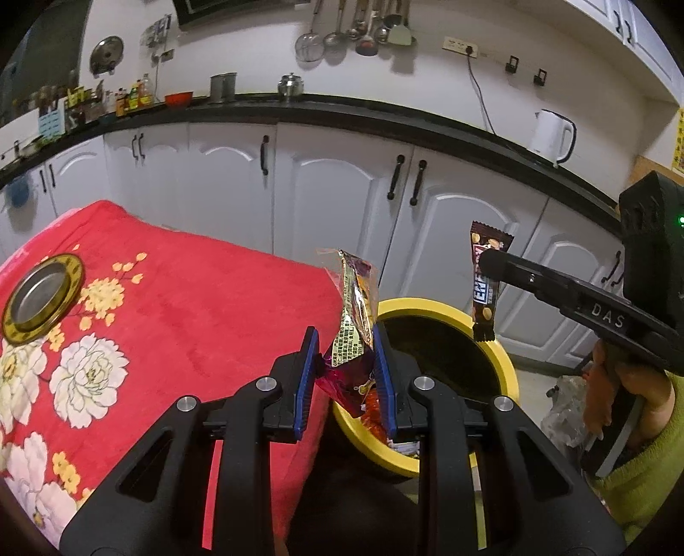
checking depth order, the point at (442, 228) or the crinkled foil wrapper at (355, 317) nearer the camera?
The crinkled foil wrapper at (355, 317) is closer to the camera.

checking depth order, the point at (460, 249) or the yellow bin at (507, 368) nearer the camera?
The yellow bin at (507, 368) is closer to the camera.

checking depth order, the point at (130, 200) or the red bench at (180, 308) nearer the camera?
The red bench at (180, 308) is closer to the camera.

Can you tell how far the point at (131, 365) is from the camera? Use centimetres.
Approximately 18.4 cm.

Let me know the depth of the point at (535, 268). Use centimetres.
12.8 cm from the camera.

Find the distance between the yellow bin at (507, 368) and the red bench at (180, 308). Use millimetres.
That's roughly 443 mm.

